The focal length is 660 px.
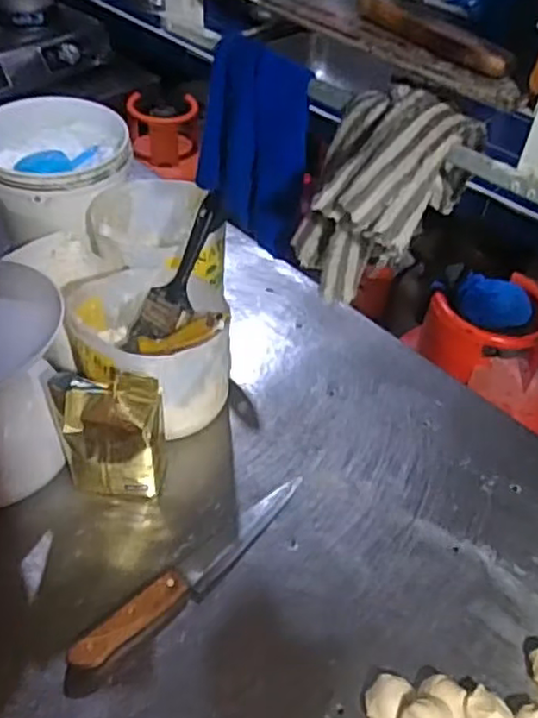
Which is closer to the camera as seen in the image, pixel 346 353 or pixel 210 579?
pixel 210 579

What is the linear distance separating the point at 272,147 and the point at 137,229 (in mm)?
407

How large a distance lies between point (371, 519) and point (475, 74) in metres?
0.462

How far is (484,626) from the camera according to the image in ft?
2.133

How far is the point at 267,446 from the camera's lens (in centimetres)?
80.7

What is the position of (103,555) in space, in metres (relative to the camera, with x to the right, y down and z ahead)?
(-0.175, 0.207, 0.698)

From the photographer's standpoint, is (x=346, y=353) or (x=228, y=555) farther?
(x=346, y=353)

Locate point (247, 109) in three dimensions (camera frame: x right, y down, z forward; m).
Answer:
(-0.018, -0.219, 0.603)

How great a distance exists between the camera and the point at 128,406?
0.664 m

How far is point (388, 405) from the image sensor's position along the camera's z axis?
0.861 metres

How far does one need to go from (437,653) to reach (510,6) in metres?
0.564

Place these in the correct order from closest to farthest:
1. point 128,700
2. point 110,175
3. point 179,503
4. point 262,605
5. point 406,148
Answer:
point 406,148 → point 128,700 → point 262,605 → point 179,503 → point 110,175

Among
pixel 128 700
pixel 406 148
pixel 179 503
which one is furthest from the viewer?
pixel 179 503

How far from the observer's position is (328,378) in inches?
35.08

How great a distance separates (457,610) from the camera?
66.2cm

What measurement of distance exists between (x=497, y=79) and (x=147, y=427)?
43.2 centimetres

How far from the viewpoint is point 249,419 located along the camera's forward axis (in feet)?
2.732

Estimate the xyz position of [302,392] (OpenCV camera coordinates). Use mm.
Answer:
(44, 44, 874)

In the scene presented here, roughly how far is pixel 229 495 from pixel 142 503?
0.098m

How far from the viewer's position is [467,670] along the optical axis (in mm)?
616

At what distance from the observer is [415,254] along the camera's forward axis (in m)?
1.954

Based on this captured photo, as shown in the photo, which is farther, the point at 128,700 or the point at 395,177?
the point at 128,700

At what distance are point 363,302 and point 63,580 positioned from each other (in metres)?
1.563
